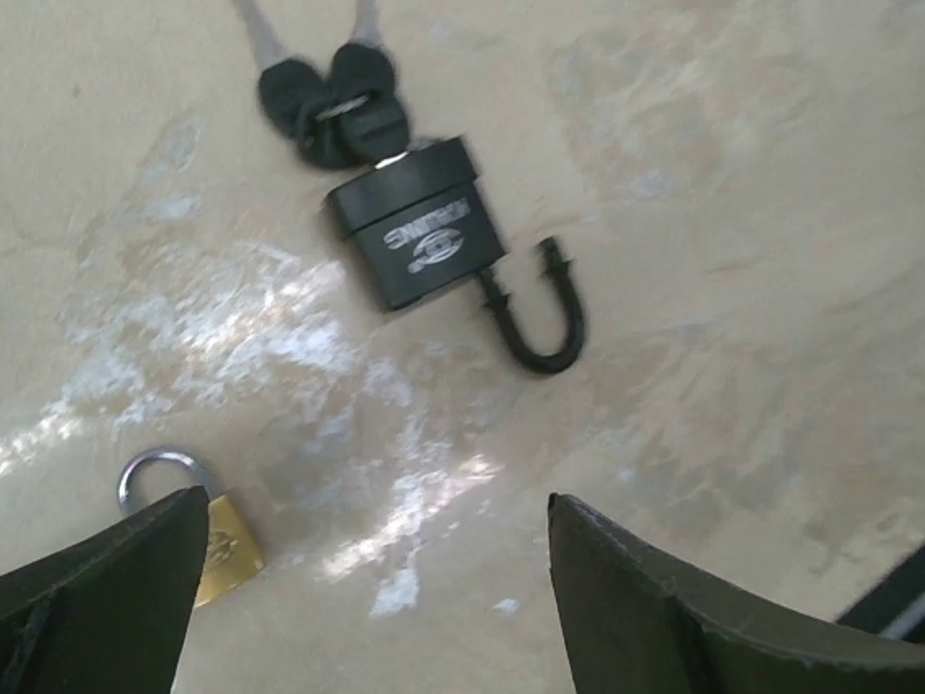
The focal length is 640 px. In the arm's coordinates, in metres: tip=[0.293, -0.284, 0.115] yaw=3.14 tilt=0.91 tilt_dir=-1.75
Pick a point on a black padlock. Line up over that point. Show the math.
Black padlock: pixel (417, 220)
Going straight down, the gripper lands at: (330, 474)
Gap right in the image: about 0.027 m
Gap up in the image: about 0.092 m
Image right, in the arm's axes = (cos(yaw), sin(yaw)) = (cos(3.14), sin(3.14)) = (-1.000, 0.002)
Image up, in the arm's axes = (-sin(yaw), cos(yaw)) = (-0.002, -1.000)
Move = gap right * image right + gap up * image up = 0.027 * (-1.000, 0.002) + 0.092 * (-0.002, -1.000) = (-0.027, -0.092) m
Target = tip + move = (0.293, -0.284) + (-0.027, -0.092) = (0.266, -0.376) m
Length of the move = sqrt((-0.027)^2 + (-0.092)^2) = 0.096 m
Lined up before the move (within 0.02 m)? 0.096 >= 0.02, so no
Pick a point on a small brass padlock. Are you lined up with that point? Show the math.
Small brass padlock: pixel (233, 561)
Going straight down, the gripper lands at: (330, 474)
Gap right in the image: about -0.036 m
Gap up in the image: about -0.029 m
Image right, in the arm's axes = (cos(yaw), sin(yaw)) = (cos(3.14), sin(3.14)) = (-1.000, 0.002)
Image up, in the arm's axes = (-sin(yaw), cos(yaw)) = (-0.002, -1.000)
Move = gap right * image right + gap up * image up = -0.036 * (-1.000, 0.002) + (-0.029) * (-0.002, -1.000) = (0.036, 0.029) m
Target = tip + move = (0.293, -0.284) + (0.036, 0.029) = (0.329, -0.255) m
Length of the move = sqrt(0.036^2 + 0.029^2) = 0.046 m
Lined up (within 0.02 m)? 0.046 >= 0.02, so no
